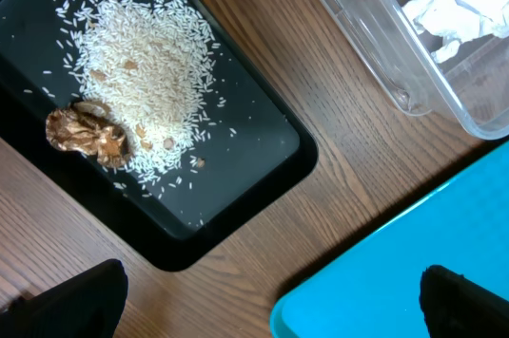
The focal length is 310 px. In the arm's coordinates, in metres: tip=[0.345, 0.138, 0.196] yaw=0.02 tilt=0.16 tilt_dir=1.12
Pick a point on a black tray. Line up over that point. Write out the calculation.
Black tray: pixel (260, 161)
Where the gripper would land: (259, 137)
Gap right in the image ≈ 0.000 m
Gap up in the image ≈ -0.025 m
Image right, in the arm's axes = (cos(yaw), sin(yaw)) = (cos(0.02), sin(0.02)) = (1.000, 0.020)
Image up, in the arm's axes = (-sin(yaw), cos(yaw)) = (-0.020, 1.000)
Move = gap right * image right + gap up * image up = 0.000 * (1.000, 0.020) + (-0.025) * (-0.020, 1.000) = (0.001, -0.025) m
New position = tip + move = (0.345, 0.138) + (0.001, -0.025) = (0.346, 0.113) m
Length of the move = sqrt(0.001^2 + (-0.025)^2) = 0.025 m
Already lined up (within 0.02 m)? 0.025 >= 0.02, so no
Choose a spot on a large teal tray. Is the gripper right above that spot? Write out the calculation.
Large teal tray: pixel (490, 228)
Where the gripper would land: (259, 137)
Gap right in the image ≈ 0.250 m
Gap up in the image ≈ -0.103 m
Image right, in the arm's axes = (cos(yaw), sin(yaw)) = (cos(0.02), sin(0.02)) = (1.000, 0.020)
Image up, in the arm's axes = (-sin(yaw), cos(yaw)) = (-0.020, 1.000)
Move = gap right * image right + gap up * image up = 0.250 * (1.000, 0.020) + (-0.103) * (-0.020, 1.000) = (0.252, -0.098) m
New position = tip + move = (0.345, 0.138) + (0.252, -0.098) = (0.597, 0.040) m
Length of the move = sqrt(0.252^2 + (-0.098)^2) = 0.270 m
Lined up (within 0.02 m)? 0.270 >= 0.02, so no
